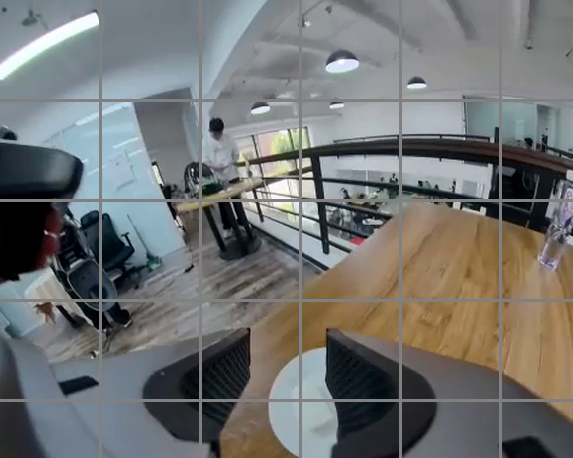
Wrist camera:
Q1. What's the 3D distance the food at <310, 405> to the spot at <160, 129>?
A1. 5.47 m

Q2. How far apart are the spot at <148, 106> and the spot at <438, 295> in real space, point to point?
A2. 3.97 m

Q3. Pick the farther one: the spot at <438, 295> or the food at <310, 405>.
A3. the spot at <438, 295>

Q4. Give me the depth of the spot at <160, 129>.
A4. 3.75 m

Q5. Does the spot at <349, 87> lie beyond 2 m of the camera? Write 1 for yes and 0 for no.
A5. 1

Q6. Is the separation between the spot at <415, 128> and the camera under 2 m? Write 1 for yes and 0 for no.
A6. 0

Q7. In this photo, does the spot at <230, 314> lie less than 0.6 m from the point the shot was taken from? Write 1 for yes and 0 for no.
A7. 0

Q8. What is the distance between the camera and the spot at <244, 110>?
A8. 4.90 m

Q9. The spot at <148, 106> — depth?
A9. 2.35 m

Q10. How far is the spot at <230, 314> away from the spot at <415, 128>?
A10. 6.97 m

